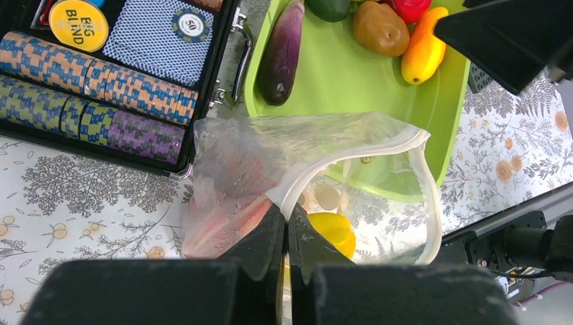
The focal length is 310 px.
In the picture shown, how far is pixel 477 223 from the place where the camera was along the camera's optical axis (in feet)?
1.671

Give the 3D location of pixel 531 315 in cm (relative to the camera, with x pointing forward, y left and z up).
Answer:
(52.5, -42.6, -26.7)

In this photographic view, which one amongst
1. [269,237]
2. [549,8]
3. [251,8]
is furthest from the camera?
[251,8]

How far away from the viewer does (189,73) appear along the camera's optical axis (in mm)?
349

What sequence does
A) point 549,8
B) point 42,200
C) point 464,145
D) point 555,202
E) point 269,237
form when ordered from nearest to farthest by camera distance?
1. point 269,237
2. point 549,8
3. point 42,200
4. point 464,145
5. point 555,202

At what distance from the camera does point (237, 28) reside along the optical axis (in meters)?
0.369

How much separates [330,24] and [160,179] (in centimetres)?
31.5

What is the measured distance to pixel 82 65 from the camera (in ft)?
0.966

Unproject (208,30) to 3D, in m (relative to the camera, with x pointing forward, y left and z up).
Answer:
(0.360, 0.090, 0.151)

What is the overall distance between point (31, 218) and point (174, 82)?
0.638 ft

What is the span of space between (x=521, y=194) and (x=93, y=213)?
0.674 metres

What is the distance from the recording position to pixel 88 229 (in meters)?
0.319

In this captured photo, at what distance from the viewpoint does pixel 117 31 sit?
0.326 m

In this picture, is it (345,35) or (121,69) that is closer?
(121,69)

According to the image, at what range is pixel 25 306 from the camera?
292mm

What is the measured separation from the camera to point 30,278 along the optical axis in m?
0.297

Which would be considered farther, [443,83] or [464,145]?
[464,145]

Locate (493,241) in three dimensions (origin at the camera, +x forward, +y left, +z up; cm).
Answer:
(50.1, -34.1, -13.0)

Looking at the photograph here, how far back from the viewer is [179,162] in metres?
0.323

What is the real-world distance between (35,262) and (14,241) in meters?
0.028

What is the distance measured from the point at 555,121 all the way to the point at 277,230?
2.509 feet

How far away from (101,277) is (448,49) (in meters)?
0.535
